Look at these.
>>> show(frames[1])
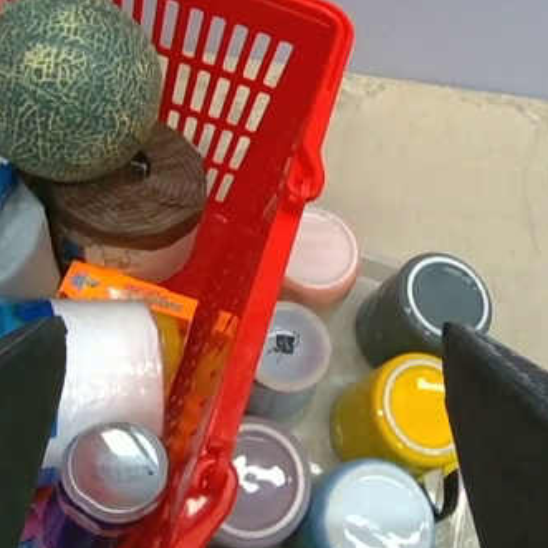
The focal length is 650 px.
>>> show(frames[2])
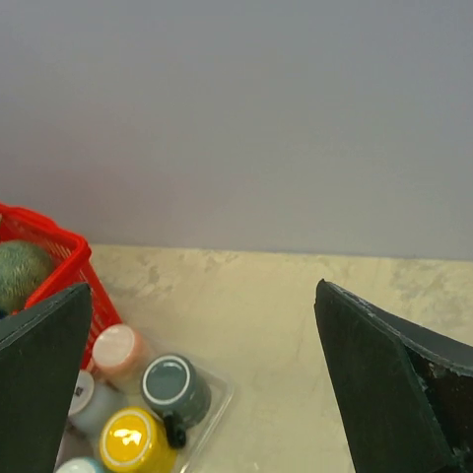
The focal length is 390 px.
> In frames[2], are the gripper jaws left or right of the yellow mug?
right
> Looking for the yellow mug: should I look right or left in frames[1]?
right
